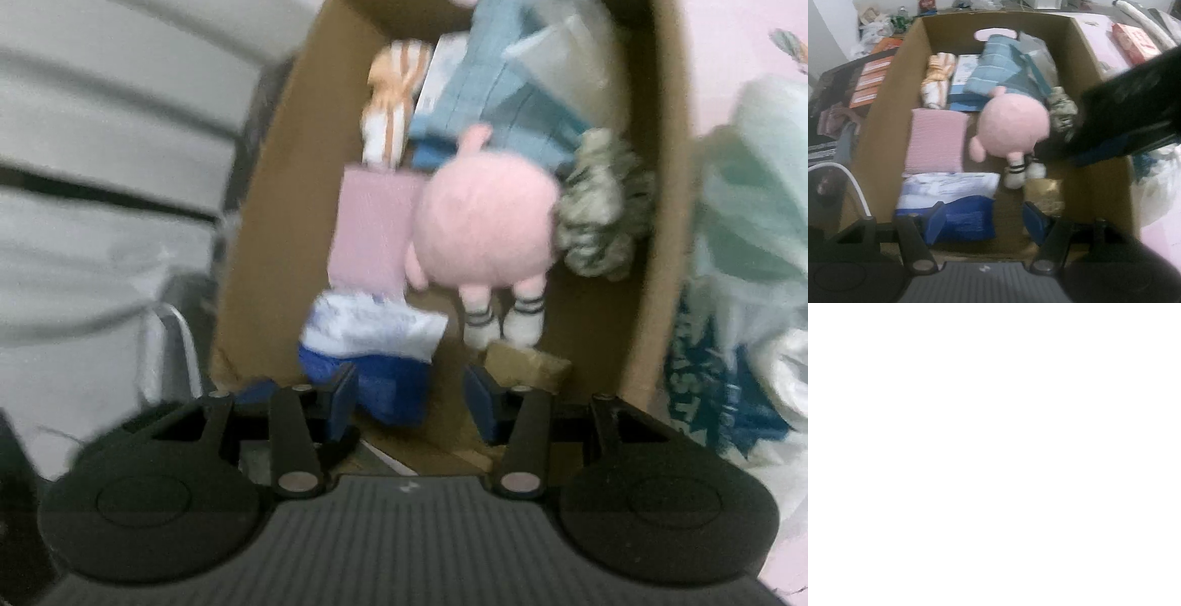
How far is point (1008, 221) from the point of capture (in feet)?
0.826

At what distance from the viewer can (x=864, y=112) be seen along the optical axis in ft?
1.346

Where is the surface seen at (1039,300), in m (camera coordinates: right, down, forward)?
(0.013, 0.040, 0.044)

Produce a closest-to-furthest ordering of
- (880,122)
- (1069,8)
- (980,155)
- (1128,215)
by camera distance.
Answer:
(1128,215), (880,122), (980,155), (1069,8)

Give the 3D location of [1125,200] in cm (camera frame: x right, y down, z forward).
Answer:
(13.1, 4.7, 16.9)

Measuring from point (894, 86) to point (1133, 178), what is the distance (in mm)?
304

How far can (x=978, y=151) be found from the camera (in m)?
0.264

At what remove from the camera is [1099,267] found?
0.176 ft

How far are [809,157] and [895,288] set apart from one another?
544mm

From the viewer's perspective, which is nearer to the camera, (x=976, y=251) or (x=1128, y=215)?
(x=1128, y=215)

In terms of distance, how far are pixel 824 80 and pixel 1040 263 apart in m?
0.786

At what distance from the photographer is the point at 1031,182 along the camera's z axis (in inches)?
9.80

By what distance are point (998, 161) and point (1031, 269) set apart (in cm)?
22.3

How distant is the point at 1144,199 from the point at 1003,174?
0.656 ft

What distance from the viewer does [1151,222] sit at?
0.223 metres

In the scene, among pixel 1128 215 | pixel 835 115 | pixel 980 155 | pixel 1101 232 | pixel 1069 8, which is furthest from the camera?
pixel 1069 8

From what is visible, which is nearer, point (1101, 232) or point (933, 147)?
point (1101, 232)

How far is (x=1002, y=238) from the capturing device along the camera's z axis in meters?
0.242

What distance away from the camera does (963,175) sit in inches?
10.03

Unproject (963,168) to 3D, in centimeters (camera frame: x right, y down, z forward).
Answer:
(-4.3, 2.3, 28.3)

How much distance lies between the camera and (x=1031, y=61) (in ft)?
0.882

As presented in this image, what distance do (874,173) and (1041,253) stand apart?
202 mm
